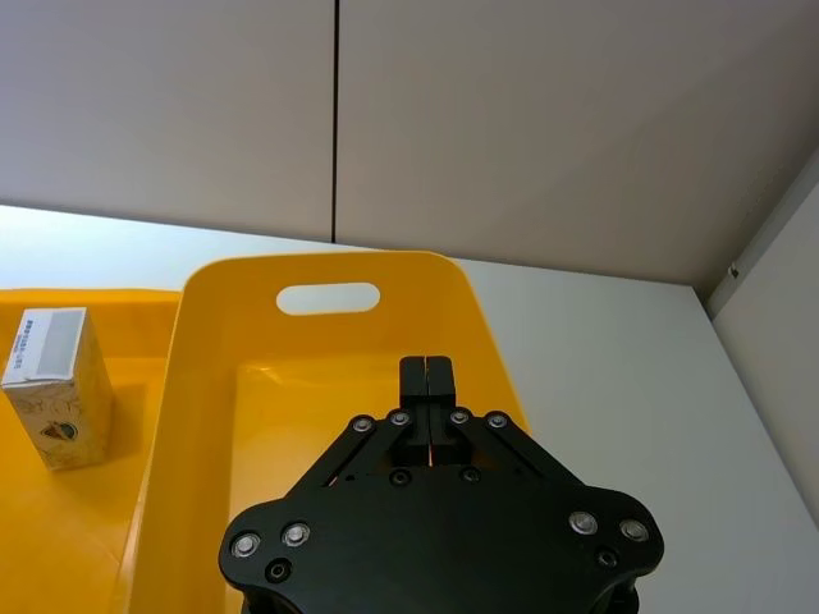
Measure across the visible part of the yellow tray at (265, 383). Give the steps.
True size ≈ 23.9 cm
Opposite edges: (146, 489), (466, 279)
Apparent size = √((466 − 146)² + (489 − 279)²) = 383 px
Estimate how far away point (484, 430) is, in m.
0.147
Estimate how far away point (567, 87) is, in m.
0.433
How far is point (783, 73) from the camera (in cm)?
42.4
